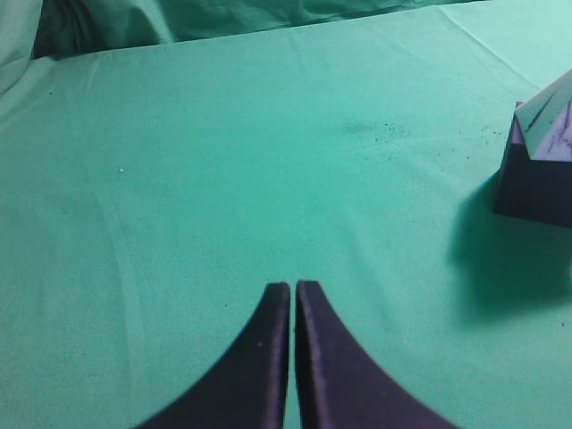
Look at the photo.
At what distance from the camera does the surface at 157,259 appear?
32.8 cm

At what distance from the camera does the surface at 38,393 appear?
25.6 cm

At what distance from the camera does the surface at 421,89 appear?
47.4 cm

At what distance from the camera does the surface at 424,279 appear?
28.7 cm

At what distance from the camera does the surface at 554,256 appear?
29.0 cm

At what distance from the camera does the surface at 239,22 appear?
65.0 cm

